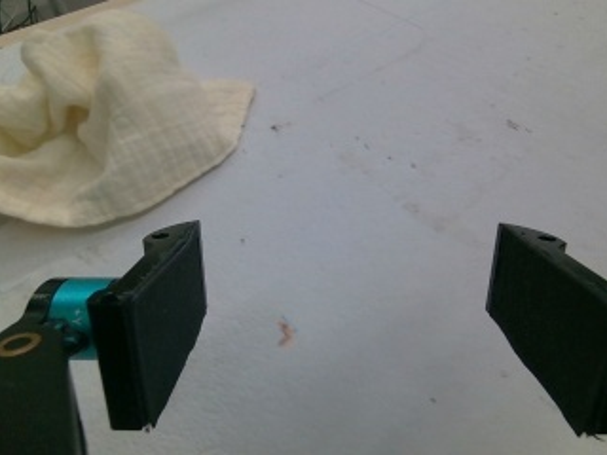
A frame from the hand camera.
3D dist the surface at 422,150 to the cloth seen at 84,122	19 centimeters
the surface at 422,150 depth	24 centimeters
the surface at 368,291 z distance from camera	18 centimeters
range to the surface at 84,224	21 centimeters
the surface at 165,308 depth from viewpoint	8 centimeters
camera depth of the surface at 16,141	22 centimeters
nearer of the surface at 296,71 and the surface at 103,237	The surface at 103,237
